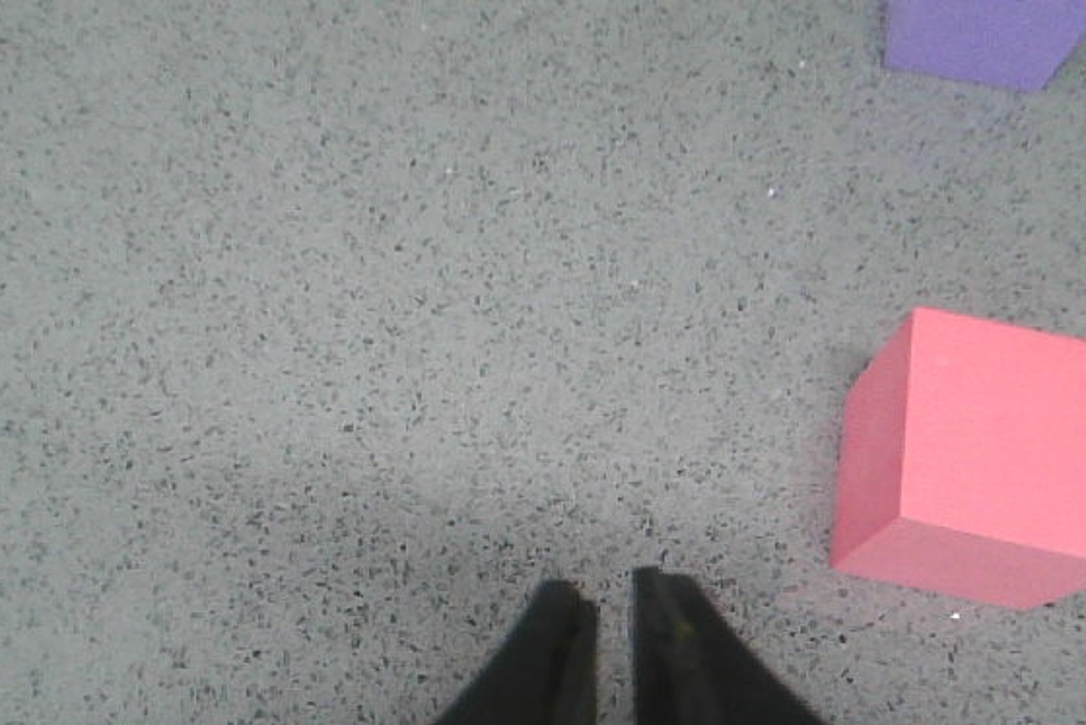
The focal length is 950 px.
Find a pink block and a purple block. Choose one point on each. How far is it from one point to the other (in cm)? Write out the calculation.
Pink block: at (989, 446), depth ≈ 24.3 cm
Purple block: at (1007, 43), depth ≈ 34.5 cm
Gap in the image plane ≈ 14.9 cm
Depth gap = 34.5 - 24.3 = 10.2 cm
Total distance = √(gap in the image plane² + depth gap²) = √(14.9² + 10.2²) = 18.1 cm
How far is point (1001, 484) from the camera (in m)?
0.239
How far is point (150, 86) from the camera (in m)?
0.334
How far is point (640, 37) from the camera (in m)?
0.360
